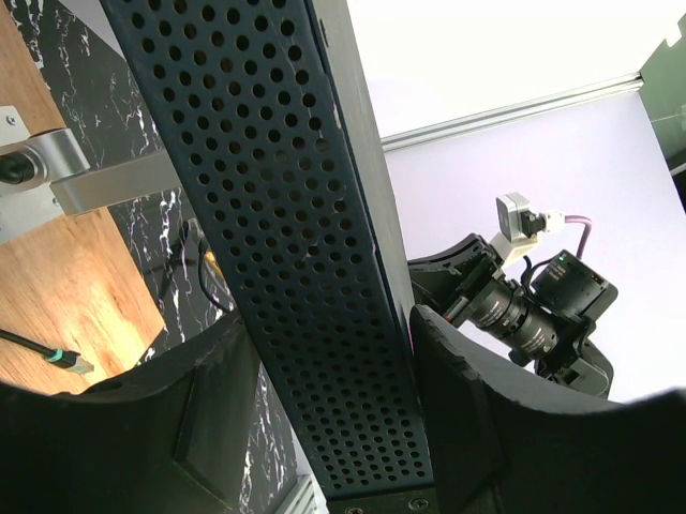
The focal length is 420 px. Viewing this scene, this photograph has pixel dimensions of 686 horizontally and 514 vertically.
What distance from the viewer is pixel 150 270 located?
0.538 m

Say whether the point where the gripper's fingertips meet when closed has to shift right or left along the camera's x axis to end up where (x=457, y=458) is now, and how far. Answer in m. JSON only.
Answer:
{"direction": "right", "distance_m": 0.027}

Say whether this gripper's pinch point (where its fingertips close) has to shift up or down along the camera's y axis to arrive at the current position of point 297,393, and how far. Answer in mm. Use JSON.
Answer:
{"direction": "down", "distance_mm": 22}

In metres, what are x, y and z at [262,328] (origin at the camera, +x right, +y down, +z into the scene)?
(-0.023, 0.019, 0.118)

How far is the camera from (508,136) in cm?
99.9

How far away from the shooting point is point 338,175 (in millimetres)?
97

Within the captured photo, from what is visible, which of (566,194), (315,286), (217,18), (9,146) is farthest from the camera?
(566,194)

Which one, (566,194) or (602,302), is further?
(566,194)

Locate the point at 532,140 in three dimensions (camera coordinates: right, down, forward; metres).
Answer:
(0.448, -0.287, 0.991)

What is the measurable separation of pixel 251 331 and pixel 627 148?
44.08 inches

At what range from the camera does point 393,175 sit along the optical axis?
1026 millimetres

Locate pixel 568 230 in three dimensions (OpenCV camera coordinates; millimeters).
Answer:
(518, -70, 960)

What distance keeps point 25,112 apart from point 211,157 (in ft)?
1.308

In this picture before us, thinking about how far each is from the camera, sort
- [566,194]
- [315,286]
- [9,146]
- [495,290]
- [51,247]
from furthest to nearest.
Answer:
[566,194] > [495,290] > [51,247] > [9,146] > [315,286]

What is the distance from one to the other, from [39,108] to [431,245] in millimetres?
788

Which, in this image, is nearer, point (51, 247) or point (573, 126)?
point (51, 247)

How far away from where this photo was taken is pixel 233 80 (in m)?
0.089

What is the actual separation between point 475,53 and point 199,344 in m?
0.826

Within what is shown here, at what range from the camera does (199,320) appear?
0.634m

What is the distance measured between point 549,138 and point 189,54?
1067 millimetres

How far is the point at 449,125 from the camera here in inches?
39.48

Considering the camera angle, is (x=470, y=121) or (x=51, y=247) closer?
(x=51, y=247)

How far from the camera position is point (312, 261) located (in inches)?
4.23

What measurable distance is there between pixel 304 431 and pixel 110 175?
279mm

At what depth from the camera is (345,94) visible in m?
0.103

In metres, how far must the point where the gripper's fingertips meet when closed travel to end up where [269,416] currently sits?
0.738

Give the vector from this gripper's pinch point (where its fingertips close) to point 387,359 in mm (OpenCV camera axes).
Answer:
(14, 9, -29)
